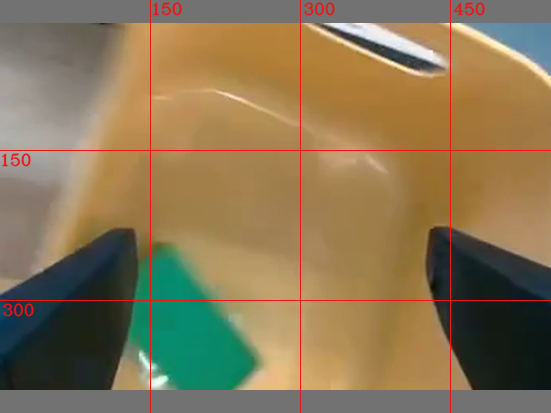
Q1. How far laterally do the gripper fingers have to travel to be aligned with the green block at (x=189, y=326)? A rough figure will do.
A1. left 26 mm

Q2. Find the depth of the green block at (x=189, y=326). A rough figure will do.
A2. 165 mm

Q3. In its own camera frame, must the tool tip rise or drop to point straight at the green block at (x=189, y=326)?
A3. down

